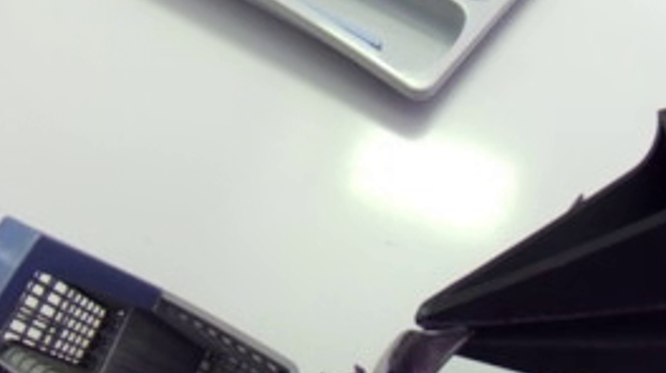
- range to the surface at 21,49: 0.452 m
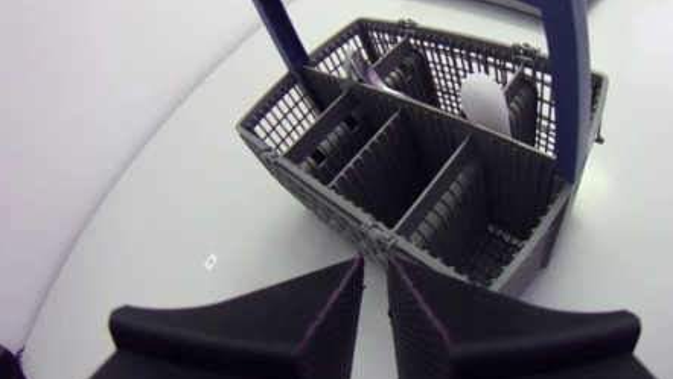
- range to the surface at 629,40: 0.280 m
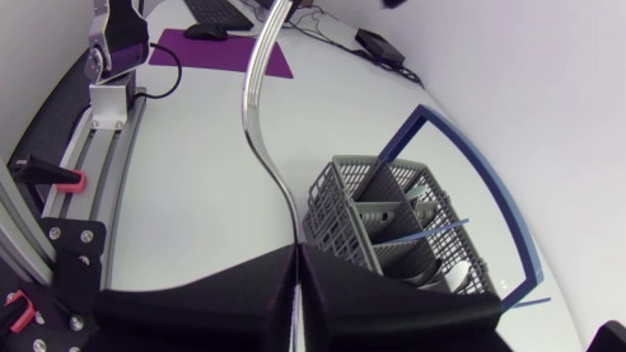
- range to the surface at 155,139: 0.399 m
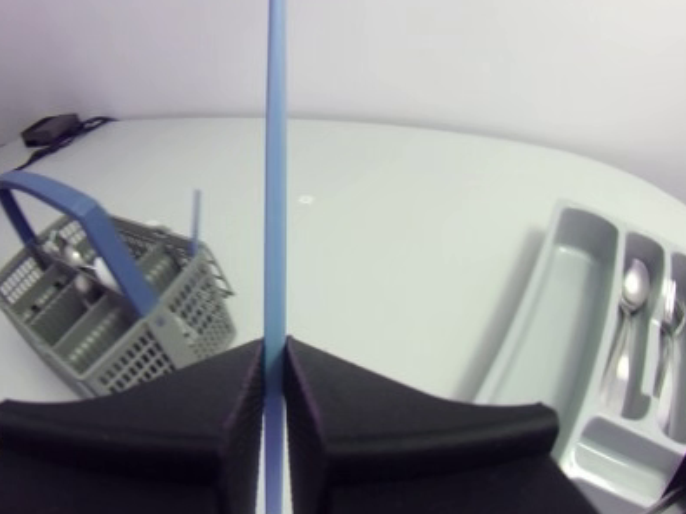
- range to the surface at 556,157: 0.586 m
